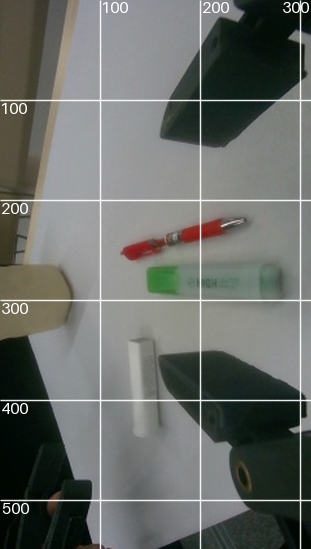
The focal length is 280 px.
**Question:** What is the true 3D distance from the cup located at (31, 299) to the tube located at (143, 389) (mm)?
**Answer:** 205 mm

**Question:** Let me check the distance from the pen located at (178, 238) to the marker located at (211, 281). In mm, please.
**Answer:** 49 mm

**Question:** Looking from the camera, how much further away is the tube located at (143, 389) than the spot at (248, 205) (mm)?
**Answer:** 78 mm

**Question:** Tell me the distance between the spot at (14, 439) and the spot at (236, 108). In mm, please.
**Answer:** 936 mm

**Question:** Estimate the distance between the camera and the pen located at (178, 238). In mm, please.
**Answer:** 225 mm

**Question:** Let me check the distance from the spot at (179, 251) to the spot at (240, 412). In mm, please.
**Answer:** 182 mm

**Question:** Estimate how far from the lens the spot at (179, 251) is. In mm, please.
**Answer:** 239 mm

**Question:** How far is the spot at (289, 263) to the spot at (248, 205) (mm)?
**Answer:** 47 mm

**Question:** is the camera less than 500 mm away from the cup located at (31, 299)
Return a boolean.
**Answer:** True

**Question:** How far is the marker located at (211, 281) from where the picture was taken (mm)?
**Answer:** 196 mm

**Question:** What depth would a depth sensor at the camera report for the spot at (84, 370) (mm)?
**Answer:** 403 mm

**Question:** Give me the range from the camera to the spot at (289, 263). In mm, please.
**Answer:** 168 mm

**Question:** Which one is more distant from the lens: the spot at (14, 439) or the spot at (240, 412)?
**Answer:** The spot at (14, 439)

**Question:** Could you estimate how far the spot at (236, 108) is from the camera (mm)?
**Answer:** 71 mm

